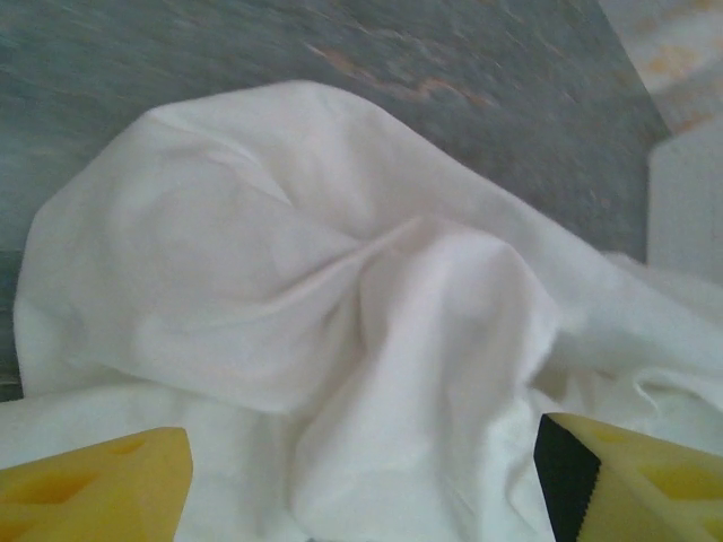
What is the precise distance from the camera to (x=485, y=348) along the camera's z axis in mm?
182

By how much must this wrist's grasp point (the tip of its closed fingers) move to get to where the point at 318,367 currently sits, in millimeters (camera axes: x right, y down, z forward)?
(-17, 5, 90)

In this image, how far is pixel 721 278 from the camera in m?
0.487

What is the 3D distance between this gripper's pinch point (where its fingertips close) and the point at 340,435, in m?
0.075

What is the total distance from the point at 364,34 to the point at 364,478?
0.831ft

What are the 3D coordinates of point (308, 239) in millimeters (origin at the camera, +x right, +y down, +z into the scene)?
(-21, -14, 195)

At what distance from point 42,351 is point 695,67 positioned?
0.730m

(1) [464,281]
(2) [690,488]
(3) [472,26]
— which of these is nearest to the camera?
(2) [690,488]

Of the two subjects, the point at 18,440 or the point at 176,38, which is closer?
the point at 18,440

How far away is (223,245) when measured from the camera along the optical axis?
177 millimetres

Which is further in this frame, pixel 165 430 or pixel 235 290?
pixel 235 290

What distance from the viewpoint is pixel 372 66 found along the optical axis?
0.282m

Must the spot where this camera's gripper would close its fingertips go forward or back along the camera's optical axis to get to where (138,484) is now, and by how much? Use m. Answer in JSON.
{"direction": "back", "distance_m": 0.019}

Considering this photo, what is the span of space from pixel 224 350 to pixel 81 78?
4.98 inches

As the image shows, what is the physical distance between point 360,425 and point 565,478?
9.4cm

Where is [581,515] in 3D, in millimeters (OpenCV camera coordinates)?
(39, 42, 76)

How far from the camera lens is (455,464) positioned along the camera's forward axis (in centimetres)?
18.2

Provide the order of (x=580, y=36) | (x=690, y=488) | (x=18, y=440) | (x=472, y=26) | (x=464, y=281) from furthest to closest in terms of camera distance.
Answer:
(x=580, y=36) → (x=472, y=26) → (x=464, y=281) → (x=18, y=440) → (x=690, y=488)

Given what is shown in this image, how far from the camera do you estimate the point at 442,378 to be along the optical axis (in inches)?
7.29

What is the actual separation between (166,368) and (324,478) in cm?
7.0

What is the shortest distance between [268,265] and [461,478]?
11.8 cm

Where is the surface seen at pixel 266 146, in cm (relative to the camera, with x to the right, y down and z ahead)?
(-4.3, -6.0, 21.2)

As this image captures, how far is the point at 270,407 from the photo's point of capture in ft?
0.571

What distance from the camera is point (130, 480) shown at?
72 mm

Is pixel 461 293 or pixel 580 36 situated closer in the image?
pixel 461 293

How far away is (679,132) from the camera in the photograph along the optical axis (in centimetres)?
66.0

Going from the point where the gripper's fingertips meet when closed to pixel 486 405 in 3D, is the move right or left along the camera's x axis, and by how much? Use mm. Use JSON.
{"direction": "right", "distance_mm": 51}
